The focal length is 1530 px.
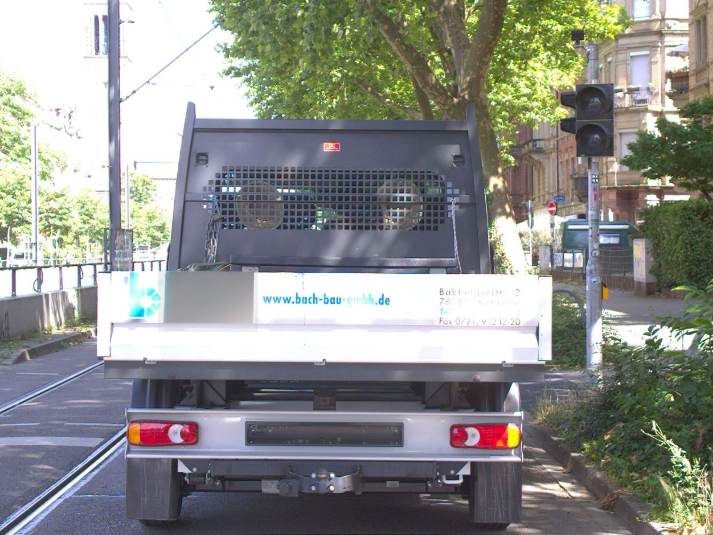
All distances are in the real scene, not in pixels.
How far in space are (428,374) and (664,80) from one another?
73724mm

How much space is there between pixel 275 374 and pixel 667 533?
2340mm

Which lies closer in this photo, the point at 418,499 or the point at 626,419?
the point at 418,499

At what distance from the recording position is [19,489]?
958cm

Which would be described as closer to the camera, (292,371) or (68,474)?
(292,371)

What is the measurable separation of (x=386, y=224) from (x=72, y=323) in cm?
1764

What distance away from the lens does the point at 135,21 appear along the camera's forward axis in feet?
112

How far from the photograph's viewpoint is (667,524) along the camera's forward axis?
26.0 ft

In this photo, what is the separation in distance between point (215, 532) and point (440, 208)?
8.06ft

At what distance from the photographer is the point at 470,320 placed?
6.81 m

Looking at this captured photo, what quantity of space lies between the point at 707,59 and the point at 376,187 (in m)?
56.3

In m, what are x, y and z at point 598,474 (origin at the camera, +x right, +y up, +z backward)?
(1.55, -1.31, -9.77)

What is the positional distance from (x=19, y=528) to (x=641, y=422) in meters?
3.98

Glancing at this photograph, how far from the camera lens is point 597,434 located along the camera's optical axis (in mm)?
10745

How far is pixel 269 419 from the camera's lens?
808cm

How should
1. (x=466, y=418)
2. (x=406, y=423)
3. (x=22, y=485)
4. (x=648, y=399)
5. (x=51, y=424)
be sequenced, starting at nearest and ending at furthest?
(x=466, y=418), (x=406, y=423), (x=22, y=485), (x=648, y=399), (x=51, y=424)

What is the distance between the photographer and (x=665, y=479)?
9.07 metres

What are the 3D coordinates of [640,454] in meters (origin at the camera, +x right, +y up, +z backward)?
(1.84, -1.20, -9.88)

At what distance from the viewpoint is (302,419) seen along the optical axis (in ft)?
26.2

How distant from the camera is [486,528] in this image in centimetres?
752

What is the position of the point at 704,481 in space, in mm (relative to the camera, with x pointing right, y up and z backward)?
(1706, -1041, -7491)

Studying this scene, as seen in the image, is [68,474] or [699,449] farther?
[68,474]

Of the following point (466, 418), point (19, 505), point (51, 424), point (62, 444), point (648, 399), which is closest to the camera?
point (466, 418)
